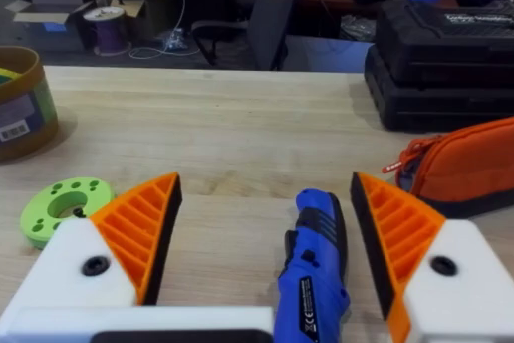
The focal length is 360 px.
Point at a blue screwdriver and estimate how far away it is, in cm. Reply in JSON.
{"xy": [309, 274], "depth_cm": 28.1}
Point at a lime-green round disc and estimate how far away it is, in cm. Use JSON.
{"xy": [62, 206], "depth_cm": 38.6}
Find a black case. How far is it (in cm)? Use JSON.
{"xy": [480, 60], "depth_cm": 43.7}
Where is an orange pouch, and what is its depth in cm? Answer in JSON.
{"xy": [500, 160], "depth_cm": 34.9}
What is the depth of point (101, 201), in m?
0.371
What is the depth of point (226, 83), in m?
0.611
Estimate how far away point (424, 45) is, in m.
0.429
